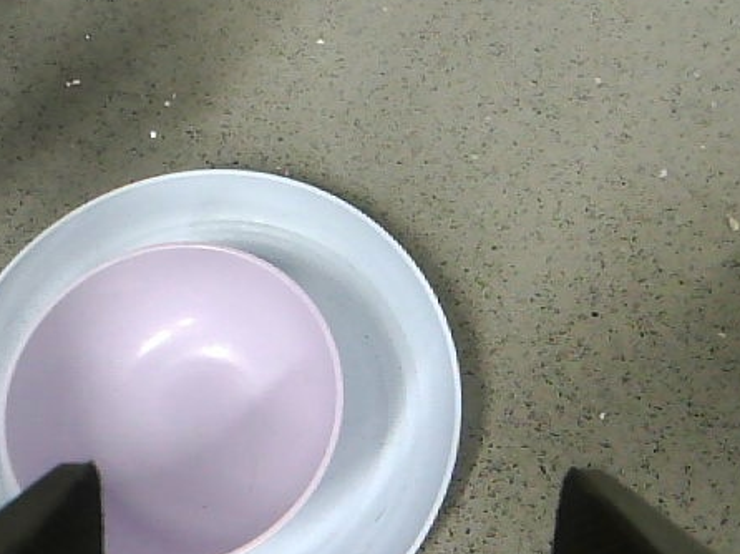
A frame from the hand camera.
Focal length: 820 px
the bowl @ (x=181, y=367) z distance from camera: 37.7 cm
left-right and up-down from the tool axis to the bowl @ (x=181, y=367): left by 6.8 cm / down by 8.4 cm
